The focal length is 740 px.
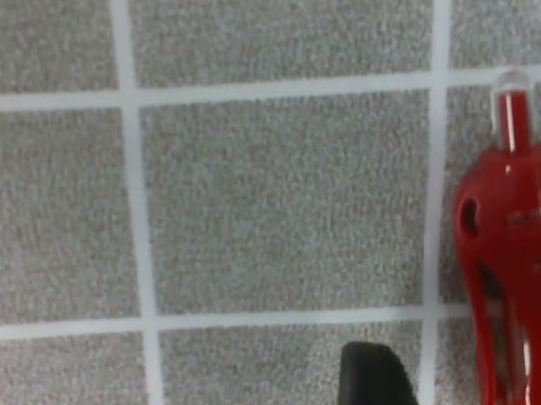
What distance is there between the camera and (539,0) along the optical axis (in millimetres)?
116

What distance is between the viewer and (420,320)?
0.126 metres

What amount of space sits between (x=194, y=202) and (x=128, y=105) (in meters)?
0.018

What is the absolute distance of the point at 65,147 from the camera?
116 mm

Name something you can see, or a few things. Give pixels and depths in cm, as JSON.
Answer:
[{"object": "red pen", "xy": [514, 297], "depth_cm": 11.7}]

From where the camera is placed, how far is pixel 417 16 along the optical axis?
0.377 feet

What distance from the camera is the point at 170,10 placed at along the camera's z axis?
11.2 centimetres

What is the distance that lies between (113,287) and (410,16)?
6.3 cm

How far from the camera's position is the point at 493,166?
0.375 feet

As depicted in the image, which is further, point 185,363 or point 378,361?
point 185,363

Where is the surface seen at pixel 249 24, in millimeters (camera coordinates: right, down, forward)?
(-3, -27, 114)

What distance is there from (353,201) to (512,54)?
32mm

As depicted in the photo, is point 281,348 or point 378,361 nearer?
point 378,361

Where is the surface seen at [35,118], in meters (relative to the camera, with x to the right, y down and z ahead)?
(-0.036, -0.013, 0.114)

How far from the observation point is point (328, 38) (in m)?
0.115

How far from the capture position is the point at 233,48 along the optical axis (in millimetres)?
114
